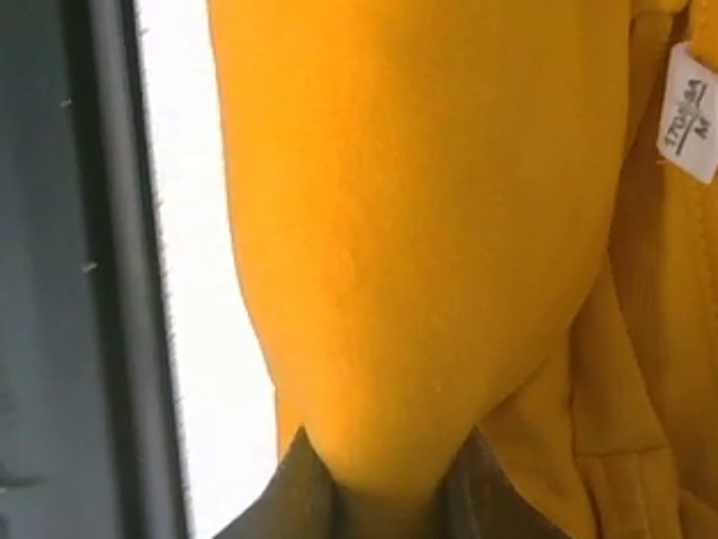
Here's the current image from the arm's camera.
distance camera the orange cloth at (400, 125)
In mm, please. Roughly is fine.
About 101 mm
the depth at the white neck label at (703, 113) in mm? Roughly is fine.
About 127 mm
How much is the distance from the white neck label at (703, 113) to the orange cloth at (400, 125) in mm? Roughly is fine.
About 52 mm
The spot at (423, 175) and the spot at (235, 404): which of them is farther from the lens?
The spot at (235, 404)
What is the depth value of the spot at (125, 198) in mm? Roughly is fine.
About 266 mm
